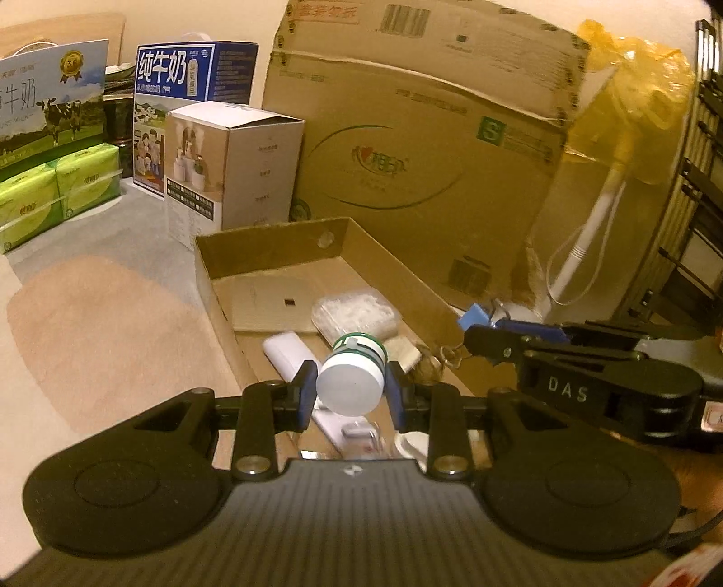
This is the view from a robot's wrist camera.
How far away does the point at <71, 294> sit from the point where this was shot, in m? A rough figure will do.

0.30 meters

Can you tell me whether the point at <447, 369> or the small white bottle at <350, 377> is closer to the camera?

the small white bottle at <350, 377>

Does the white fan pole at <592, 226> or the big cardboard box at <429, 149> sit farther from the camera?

the white fan pole

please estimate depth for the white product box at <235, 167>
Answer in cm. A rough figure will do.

34 centimeters

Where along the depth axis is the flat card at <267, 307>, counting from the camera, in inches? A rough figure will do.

14 inches

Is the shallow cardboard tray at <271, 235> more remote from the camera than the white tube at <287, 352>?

yes

